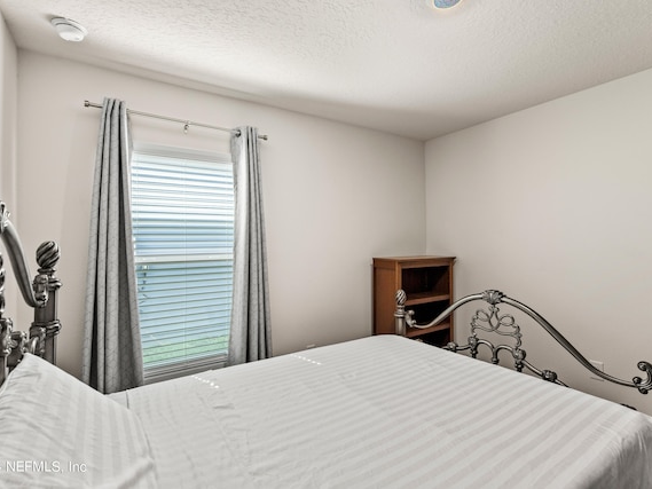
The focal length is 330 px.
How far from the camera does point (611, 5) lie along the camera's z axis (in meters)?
1.60

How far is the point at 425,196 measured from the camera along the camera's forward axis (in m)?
3.85

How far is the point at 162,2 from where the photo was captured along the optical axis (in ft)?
5.20

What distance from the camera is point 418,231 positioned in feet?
12.4

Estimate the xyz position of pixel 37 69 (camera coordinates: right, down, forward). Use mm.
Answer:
(-1745, -1060, 2002)

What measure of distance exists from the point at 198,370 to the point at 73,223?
1321mm

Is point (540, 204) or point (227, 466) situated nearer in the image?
point (227, 466)

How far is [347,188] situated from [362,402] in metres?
2.21

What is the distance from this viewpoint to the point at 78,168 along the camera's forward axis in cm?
211

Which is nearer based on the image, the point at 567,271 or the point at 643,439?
the point at 643,439

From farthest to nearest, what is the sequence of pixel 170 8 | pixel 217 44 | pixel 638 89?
pixel 638 89, pixel 217 44, pixel 170 8

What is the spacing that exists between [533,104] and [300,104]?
1.98 m

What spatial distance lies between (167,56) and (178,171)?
2.45ft

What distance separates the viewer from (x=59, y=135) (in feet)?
6.75

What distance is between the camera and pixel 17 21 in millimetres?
1708

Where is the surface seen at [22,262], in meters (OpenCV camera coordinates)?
(-1.08, 0.06, 1.17)

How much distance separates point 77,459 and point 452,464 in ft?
3.39

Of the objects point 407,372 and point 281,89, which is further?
point 281,89

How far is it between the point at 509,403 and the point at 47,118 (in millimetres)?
2948

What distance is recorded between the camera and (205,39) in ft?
6.14

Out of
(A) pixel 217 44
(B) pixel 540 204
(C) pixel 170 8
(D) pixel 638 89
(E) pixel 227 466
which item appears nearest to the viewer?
(E) pixel 227 466

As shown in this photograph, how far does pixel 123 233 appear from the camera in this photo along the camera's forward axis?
2.16 m

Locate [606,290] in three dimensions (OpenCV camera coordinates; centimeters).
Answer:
(207, 34, 243)
